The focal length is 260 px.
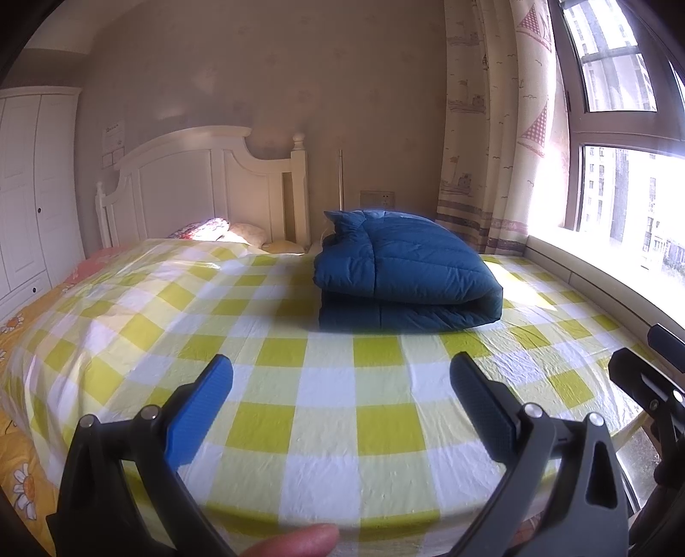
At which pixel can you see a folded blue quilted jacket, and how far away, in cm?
(403, 274), 29.8 cm

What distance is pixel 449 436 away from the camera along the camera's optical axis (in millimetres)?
186

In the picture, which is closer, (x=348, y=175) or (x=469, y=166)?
(x=469, y=166)

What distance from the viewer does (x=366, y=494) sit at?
146 mm

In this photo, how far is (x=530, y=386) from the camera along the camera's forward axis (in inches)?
8.62

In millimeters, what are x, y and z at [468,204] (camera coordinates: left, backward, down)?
(-514, -956, -317)

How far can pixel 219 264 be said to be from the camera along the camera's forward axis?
0.550m

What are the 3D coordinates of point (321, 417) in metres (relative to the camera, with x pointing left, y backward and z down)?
(0.018, -0.216, 0.121)

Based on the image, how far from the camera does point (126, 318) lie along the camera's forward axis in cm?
30.1

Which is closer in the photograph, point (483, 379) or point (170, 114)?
point (483, 379)

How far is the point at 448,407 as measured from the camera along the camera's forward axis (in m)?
0.215

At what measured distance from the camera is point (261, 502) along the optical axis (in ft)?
0.451

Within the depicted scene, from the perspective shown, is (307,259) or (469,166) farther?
(469,166)

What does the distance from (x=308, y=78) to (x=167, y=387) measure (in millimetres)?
1405

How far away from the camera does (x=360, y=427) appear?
0.672ft

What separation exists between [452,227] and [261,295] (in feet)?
2.858

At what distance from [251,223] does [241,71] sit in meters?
0.873

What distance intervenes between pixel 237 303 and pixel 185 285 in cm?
12.6

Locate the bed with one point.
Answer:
(300, 394)
